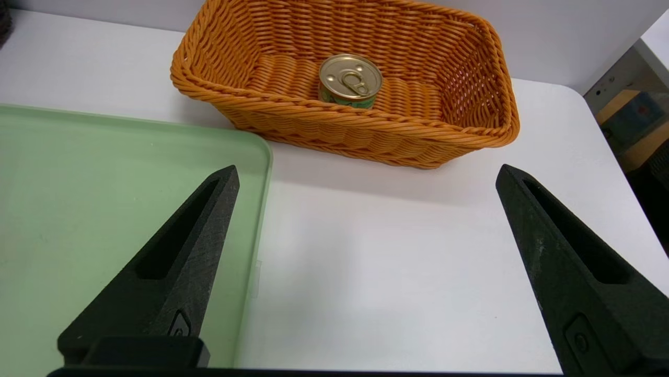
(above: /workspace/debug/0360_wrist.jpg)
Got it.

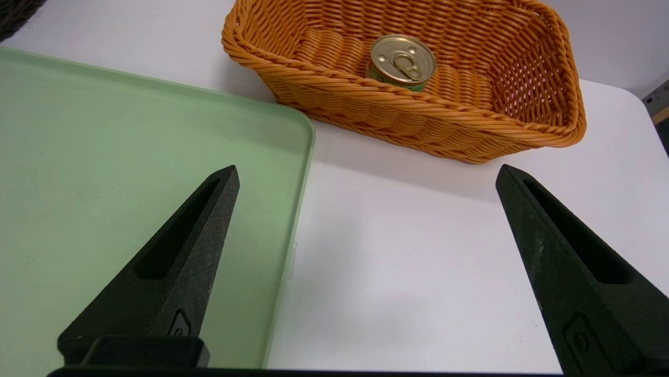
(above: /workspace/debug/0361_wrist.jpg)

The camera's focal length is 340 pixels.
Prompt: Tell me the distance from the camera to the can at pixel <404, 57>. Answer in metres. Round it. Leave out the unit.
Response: 0.34

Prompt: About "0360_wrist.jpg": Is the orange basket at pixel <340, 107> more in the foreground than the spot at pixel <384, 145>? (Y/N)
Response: Y

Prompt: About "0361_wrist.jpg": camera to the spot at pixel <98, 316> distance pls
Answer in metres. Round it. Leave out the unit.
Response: 0.06

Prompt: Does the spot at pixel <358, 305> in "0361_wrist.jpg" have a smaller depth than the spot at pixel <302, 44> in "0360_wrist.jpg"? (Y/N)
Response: Y

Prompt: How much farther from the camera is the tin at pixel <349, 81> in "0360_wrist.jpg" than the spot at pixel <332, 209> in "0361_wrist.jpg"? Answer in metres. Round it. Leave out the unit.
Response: 0.05

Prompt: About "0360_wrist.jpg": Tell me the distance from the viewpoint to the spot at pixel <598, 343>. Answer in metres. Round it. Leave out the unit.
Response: 0.07

